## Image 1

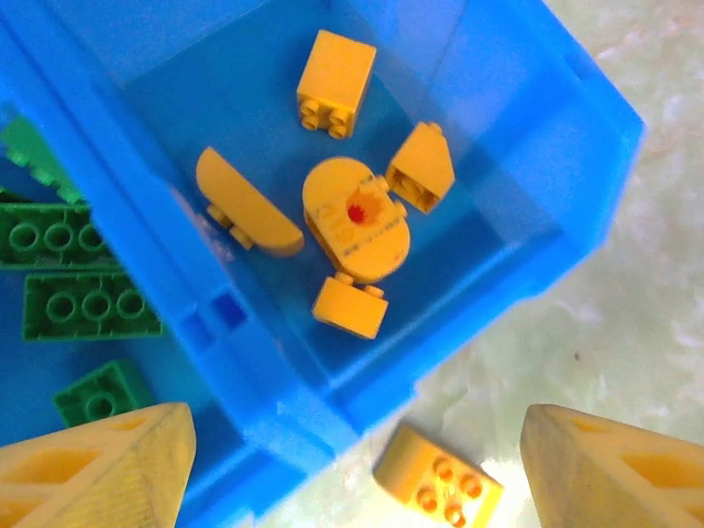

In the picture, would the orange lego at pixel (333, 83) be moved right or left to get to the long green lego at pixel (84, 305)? Left.
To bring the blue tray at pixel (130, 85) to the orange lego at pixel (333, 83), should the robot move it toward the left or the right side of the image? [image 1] Right.
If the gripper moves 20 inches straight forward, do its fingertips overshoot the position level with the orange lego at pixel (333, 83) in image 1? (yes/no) Yes.
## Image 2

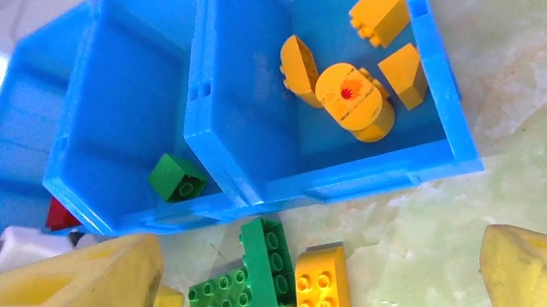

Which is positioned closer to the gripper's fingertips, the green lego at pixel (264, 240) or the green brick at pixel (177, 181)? The green lego.
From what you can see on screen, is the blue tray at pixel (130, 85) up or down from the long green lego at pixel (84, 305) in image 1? Up.
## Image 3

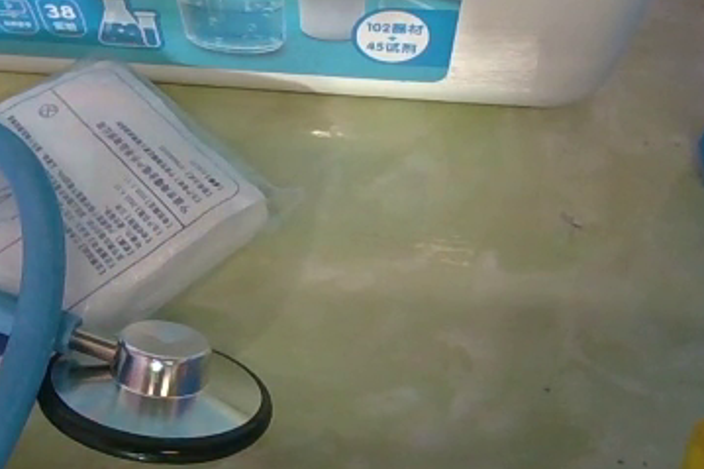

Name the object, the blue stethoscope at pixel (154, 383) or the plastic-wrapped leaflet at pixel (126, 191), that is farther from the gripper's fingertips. The plastic-wrapped leaflet.
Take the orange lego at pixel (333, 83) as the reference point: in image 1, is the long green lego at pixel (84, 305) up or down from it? Down.
